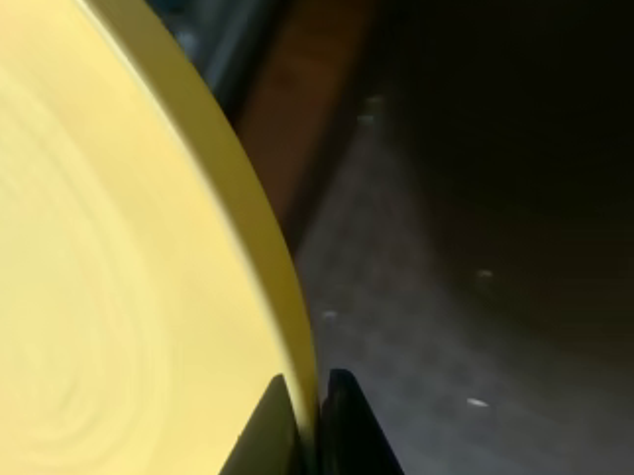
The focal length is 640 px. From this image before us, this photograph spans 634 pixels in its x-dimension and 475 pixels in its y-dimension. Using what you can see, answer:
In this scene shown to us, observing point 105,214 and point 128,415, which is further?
point 128,415

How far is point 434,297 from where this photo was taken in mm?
307

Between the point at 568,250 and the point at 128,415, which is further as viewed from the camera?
the point at 568,250

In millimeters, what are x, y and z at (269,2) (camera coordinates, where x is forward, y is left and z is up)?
(386, 29, 146)

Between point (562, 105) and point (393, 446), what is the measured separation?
0.18 meters

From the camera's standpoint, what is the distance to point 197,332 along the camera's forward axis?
0.385 feet

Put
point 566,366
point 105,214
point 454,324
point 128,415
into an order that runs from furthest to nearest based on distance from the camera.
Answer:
point 454,324, point 566,366, point 128,415, point 105,214

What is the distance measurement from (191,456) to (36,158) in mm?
68

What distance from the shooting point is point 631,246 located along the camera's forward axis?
0.26 meters

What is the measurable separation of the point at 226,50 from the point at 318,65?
56 millimetres

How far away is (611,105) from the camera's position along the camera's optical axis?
277 millimetres

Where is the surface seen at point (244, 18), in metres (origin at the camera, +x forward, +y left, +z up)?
(0.369, 0.043, 0.130)

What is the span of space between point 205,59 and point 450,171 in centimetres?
15.5

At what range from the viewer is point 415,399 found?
30.5 cm

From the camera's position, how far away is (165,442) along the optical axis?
0.448ft

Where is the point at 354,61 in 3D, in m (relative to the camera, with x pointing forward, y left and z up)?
(0.354, -0.021, 0.099)

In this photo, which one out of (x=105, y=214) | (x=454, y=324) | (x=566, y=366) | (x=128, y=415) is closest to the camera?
(x=105, y=214)

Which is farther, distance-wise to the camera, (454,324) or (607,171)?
(454,324)

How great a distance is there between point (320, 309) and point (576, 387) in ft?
0.42

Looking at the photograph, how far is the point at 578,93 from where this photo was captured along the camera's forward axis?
28.5 cm

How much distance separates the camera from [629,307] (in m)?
0.26

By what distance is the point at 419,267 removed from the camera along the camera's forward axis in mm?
314

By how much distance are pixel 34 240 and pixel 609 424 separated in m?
0.23
